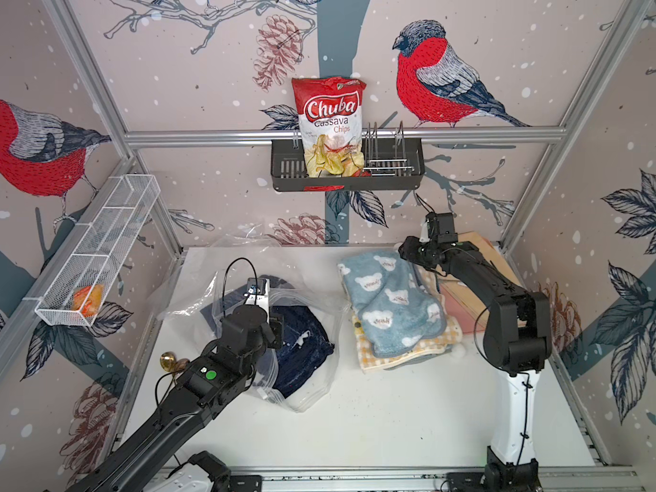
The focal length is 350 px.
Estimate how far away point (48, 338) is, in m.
0.71
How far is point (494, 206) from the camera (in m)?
1.20
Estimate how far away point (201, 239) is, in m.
1.25
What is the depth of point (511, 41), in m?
0.81
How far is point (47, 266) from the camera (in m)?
0.70
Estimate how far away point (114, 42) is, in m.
0.79
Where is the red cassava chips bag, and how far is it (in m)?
(328, 108), 0.831 m
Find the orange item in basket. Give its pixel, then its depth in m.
(89, 299), 0.680 m
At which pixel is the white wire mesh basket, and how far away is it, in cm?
(76, 290), 71.4 cm
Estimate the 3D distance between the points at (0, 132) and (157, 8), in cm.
41.0
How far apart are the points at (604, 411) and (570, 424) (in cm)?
9.4
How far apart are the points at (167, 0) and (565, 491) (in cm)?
137.4
